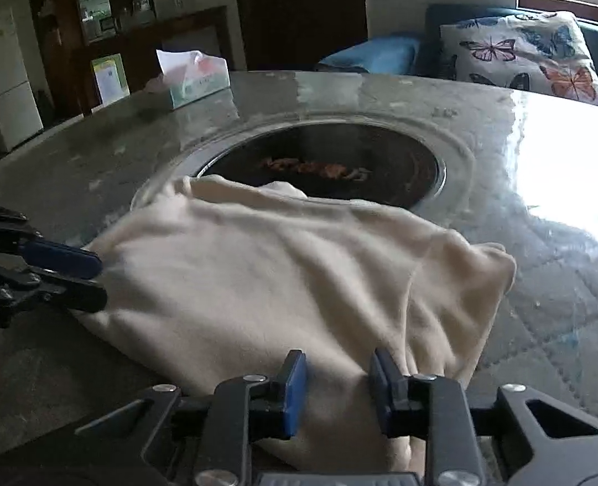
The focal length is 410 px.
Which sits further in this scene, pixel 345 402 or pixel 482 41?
pixel 482 41

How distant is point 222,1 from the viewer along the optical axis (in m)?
2.308

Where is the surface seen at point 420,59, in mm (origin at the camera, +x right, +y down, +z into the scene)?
(525, -825, 1647)

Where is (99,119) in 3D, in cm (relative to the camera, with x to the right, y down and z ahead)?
(-37.6, -23.1, 68.3)

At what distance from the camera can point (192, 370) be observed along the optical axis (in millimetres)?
163

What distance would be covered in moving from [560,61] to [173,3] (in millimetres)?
2490

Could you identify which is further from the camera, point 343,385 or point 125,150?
point 125,150

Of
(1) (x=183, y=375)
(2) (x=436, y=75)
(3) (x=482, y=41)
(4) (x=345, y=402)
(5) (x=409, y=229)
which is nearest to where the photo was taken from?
(4) (x=345, y=402)

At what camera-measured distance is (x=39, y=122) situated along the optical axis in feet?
12.020

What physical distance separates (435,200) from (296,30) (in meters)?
2.450

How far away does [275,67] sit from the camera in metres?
2.587

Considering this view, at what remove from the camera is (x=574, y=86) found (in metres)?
1.185

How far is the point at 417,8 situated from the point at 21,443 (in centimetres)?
217.2

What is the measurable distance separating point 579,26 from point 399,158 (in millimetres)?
1627

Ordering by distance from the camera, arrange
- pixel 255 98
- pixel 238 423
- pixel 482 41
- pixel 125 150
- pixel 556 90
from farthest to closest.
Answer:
pixel 482 41 → pixel 556 90 → pixel 255 98 → pixel 125 150 → pixel 238 423

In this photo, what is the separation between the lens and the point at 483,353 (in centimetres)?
18.3

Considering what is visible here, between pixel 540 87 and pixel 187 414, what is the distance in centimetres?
156.6

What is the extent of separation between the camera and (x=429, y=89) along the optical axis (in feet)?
1.772

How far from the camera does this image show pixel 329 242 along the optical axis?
0.240 meters

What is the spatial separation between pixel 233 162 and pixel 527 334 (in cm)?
32.4

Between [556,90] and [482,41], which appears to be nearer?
[556,90]

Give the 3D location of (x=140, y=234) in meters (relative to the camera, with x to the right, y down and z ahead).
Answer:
(-0.113, -0.007, 0.278)

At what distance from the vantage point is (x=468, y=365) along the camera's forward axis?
160 mm
